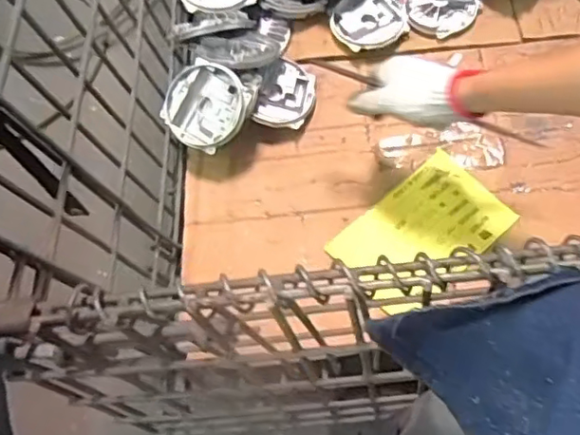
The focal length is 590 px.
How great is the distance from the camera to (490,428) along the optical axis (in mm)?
381

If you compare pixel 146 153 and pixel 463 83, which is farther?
pixel 146 153

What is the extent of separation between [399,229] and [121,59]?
1.283 ft

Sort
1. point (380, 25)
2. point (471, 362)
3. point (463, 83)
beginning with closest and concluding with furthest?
1. point (471, 362)
2. point (463, 83)
3. point (380, 25)

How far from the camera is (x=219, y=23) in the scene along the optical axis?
80.6 cm

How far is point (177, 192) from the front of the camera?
0.832m

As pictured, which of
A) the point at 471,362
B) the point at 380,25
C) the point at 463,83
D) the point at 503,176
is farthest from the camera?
the point at 380,25

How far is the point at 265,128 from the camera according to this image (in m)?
0.831

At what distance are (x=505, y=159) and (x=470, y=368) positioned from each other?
44.4 cm

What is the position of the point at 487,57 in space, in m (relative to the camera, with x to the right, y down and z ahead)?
(0.284, -0.232, 0.817)

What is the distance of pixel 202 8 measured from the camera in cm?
82.8

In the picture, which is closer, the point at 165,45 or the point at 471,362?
the point at 471,362

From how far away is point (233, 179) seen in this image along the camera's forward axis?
2.705 ft

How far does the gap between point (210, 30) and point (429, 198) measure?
0.370 meters

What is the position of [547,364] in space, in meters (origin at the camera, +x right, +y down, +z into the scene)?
(0.147, 0.085, 0.326)

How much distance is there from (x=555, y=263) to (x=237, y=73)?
0.533 metres

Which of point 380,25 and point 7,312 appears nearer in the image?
point 7,312

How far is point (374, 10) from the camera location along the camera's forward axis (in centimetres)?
86.5

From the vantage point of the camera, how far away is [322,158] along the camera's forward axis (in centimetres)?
81.2

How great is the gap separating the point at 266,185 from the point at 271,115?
96mm

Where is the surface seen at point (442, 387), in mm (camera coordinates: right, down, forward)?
(106, 118, 405)

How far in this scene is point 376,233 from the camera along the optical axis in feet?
2.438

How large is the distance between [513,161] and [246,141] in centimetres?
36.6
